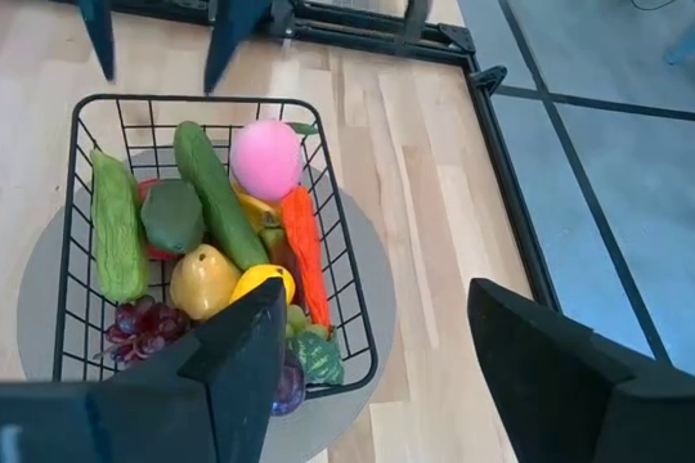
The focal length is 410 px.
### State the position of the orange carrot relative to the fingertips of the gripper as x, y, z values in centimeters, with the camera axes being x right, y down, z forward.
(-4.3, -4.4, 29.4)

